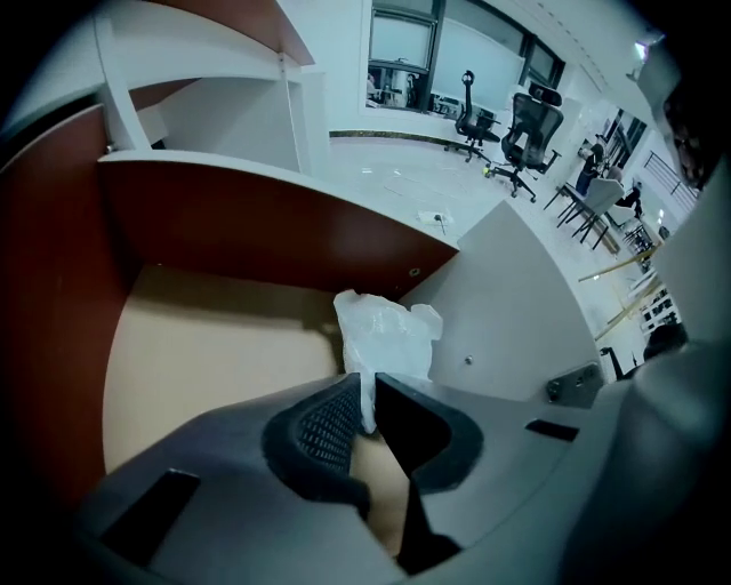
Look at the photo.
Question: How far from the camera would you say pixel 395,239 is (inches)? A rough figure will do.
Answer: 5 inches

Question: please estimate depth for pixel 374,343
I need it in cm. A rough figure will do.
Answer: 12 centimetres

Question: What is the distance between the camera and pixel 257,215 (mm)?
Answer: 91 millimetres

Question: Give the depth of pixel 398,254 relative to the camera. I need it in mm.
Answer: 139 millimetres

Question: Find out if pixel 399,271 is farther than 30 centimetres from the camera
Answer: Nope

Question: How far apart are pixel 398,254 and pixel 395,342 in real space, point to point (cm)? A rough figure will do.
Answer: 7 centimetres

